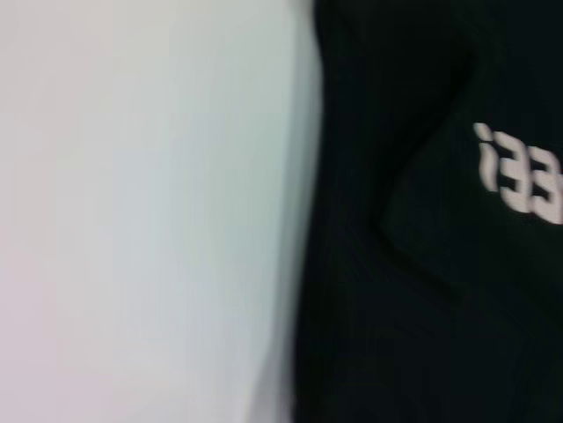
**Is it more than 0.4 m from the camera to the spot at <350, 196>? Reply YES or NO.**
NO

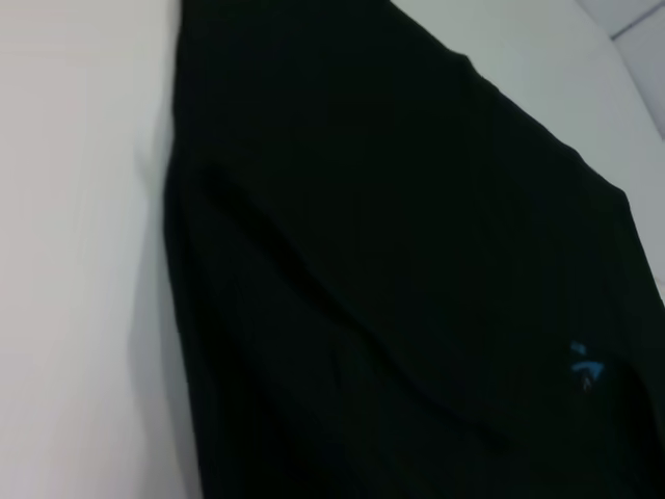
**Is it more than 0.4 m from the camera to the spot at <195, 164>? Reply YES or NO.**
NO

